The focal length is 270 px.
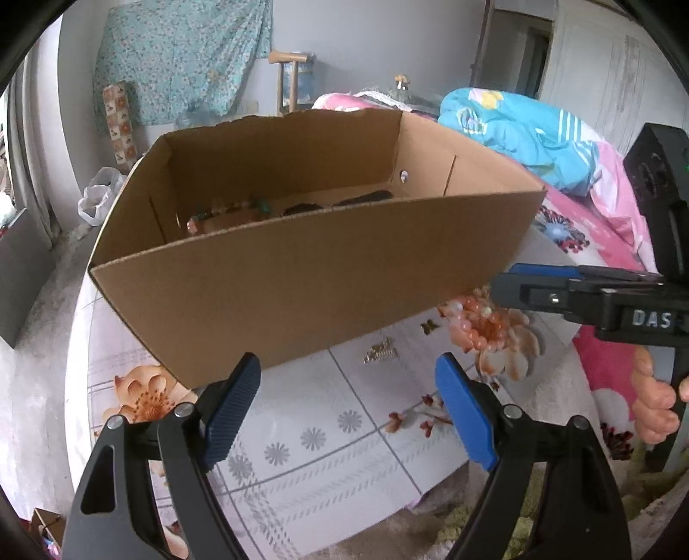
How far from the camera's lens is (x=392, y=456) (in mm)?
134

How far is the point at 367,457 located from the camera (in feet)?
0.44

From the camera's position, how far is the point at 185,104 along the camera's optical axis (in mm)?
1290

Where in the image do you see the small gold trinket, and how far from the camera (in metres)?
[379,351], 0.184 metres

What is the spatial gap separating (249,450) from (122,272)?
119 mm

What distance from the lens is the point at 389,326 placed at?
0.20 m

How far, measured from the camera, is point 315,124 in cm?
25.8

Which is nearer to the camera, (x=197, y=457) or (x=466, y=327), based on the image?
(x=197, y=457)

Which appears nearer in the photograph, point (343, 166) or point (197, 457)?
point (197, 457)

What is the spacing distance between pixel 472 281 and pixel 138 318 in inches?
9.28

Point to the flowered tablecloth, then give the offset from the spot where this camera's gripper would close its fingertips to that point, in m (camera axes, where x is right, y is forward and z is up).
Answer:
(309, 434), offset (-0.021, 0.010, -0.051)

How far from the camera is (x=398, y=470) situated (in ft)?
0.42

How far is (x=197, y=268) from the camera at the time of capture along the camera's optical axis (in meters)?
0.09

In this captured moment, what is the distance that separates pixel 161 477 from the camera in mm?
101

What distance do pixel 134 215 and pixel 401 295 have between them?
177 millimetres

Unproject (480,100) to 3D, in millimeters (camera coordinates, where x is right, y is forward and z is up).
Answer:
(453, 632, 635)

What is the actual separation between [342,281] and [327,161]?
0.23 metres

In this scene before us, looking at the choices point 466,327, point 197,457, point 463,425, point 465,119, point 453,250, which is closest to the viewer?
point 197,457

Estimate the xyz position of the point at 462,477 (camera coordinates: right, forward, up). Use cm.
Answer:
(7.4, 12.4, -11.7)

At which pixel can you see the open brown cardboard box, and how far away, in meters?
(302, 275), 0.113 meters
